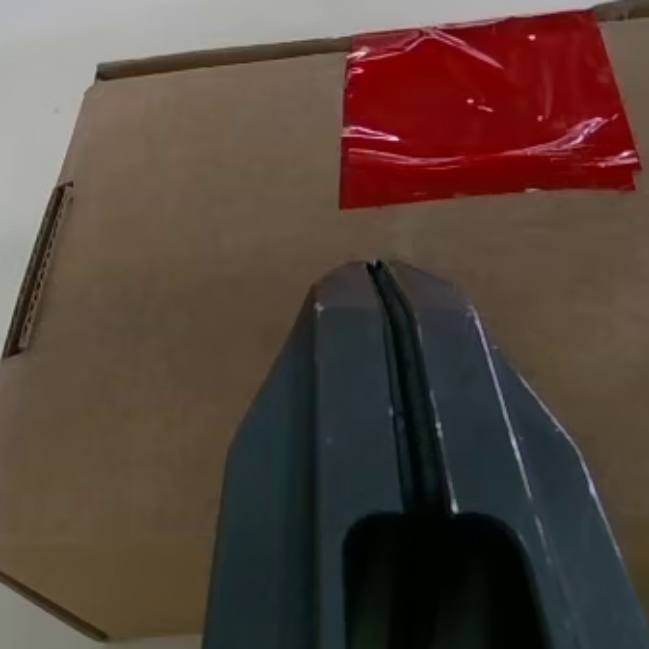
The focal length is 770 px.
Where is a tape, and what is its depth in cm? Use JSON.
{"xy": [482, 131], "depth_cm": 11.9}
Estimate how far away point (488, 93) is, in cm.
12.3
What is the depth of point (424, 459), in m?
0.062
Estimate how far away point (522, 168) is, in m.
0.113
